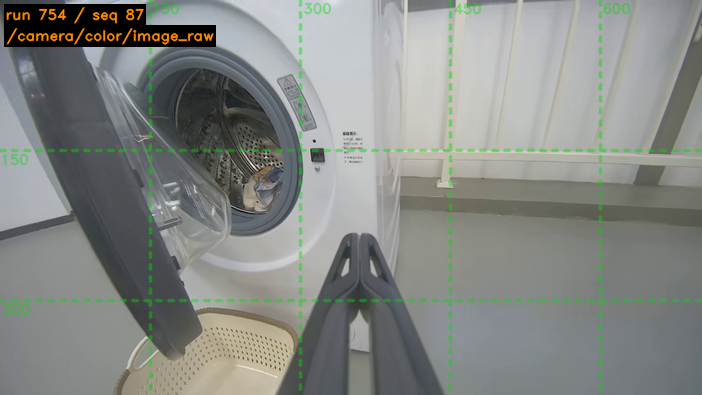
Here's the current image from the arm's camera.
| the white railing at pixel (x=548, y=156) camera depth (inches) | 41.7 |
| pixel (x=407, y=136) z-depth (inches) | 46.0 |
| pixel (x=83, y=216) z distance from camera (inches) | 6.7 |
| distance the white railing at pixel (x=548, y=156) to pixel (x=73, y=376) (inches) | 63.6 |
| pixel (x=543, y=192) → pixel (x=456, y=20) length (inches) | 30.7 |
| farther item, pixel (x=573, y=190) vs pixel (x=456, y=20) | pixel (x=573, y=190) |
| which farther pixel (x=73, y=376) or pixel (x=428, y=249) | pixel (x=428, y=249) |
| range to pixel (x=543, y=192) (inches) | 44.4 |
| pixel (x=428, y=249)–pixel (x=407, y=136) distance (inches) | 19.9 |
